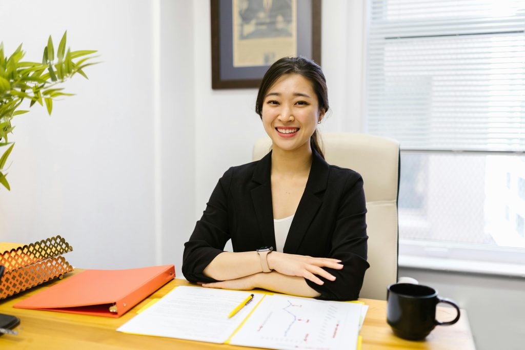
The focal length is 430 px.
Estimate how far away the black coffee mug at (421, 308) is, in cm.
74.4
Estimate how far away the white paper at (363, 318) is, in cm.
87.8
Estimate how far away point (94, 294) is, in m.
0.951
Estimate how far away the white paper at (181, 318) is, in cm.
84.6
